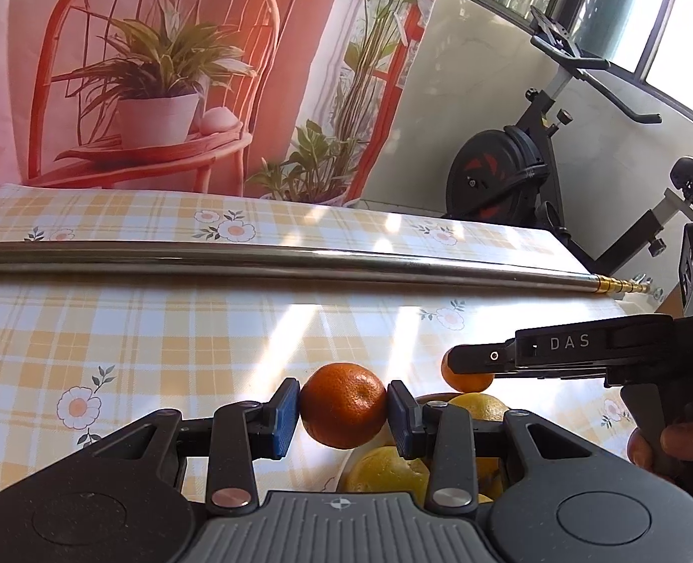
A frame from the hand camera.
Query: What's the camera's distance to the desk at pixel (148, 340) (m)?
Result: 0.234
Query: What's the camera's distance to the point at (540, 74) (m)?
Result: 1.314
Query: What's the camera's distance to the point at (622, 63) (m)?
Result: 1.048
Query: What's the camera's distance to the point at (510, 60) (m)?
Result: 1.274
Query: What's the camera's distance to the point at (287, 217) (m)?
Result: 0.411
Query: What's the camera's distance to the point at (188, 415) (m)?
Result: 0.203
